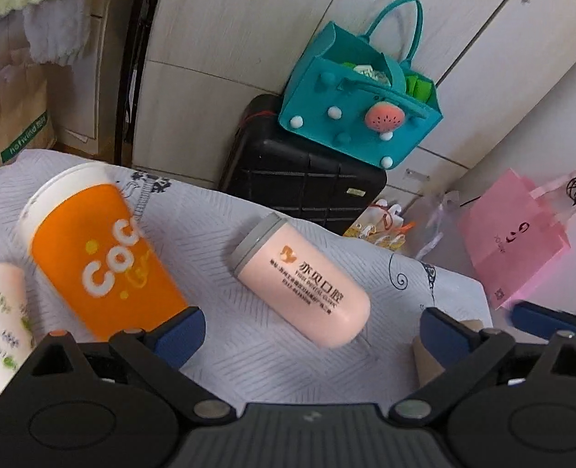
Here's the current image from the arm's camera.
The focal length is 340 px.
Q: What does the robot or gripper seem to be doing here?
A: It seems to be reaching toward cylindrical objects lying on a pale surface, perhaps to pick one up.
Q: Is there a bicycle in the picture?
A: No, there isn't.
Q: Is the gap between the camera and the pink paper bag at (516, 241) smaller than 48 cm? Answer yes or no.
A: no
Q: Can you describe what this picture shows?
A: Black gripper parts are in front of an orange and white cylinder and a smaller pale pink one on a light surface, with a black container, a teal bag-like object with handles and some pink items behind them.
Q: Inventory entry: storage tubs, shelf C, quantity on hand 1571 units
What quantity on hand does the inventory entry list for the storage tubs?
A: 1571 units
